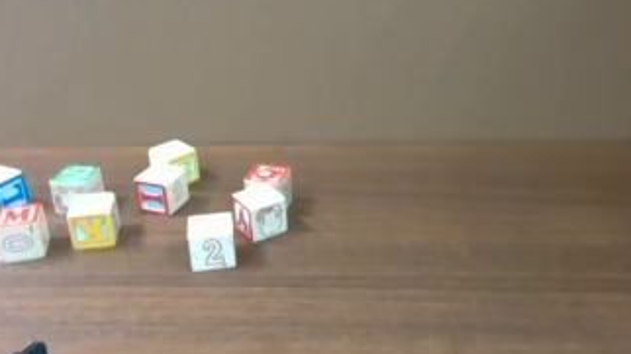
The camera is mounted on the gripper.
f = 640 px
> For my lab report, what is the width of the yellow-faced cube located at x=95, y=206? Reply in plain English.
It measures about 3.6 cm.
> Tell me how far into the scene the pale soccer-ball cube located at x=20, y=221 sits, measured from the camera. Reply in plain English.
Roughly 44.3 cm.
